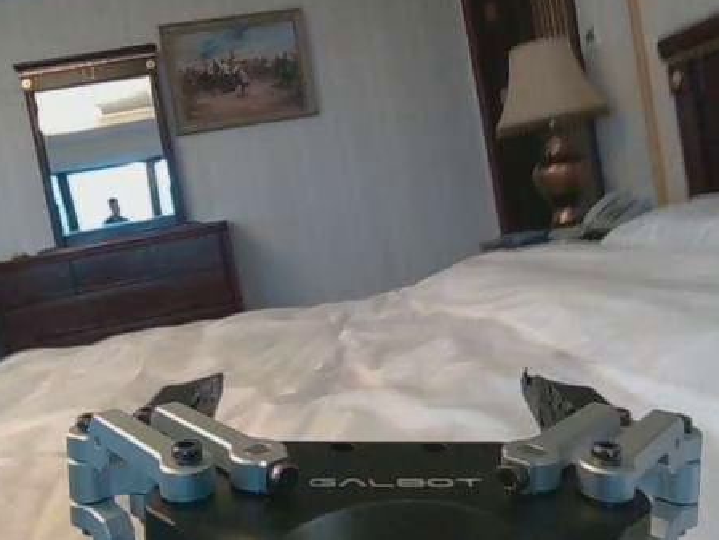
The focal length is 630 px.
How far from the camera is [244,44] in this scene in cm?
342.1

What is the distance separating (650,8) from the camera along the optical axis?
2.074 meters

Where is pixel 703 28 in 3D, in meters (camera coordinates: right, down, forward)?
(0.988, -0.695, 1.780)

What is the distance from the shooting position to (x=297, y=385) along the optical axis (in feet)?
2.786

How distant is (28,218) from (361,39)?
2.086 meters

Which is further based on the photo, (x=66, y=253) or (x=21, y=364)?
(x=66, y=253)

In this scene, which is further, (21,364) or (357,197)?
(357,197)

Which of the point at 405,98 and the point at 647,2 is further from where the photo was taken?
the point at 405,98

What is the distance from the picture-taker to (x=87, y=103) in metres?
3.269

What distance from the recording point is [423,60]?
360.8cm

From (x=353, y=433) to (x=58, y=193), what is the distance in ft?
10.253

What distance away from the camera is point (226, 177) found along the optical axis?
3.460 meters

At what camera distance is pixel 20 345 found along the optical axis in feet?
9.527

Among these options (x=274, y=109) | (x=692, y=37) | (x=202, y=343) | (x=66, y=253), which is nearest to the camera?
(x=202, y=343)

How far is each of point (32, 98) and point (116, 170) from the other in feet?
1.861

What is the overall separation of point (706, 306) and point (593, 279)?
0.892 ft

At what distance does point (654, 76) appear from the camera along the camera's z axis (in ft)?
6.963

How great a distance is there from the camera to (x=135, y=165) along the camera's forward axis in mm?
3344

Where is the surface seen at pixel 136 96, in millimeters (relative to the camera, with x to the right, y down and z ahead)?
(-1206, -938, 3316)

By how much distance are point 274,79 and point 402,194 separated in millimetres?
979

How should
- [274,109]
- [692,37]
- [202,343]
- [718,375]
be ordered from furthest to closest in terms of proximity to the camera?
1. [274,109]
2. [692,37]
3. [202,343]
4. [718,375]

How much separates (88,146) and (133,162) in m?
0.247

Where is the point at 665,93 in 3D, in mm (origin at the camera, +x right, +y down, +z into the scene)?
(1023, -591, 2088)
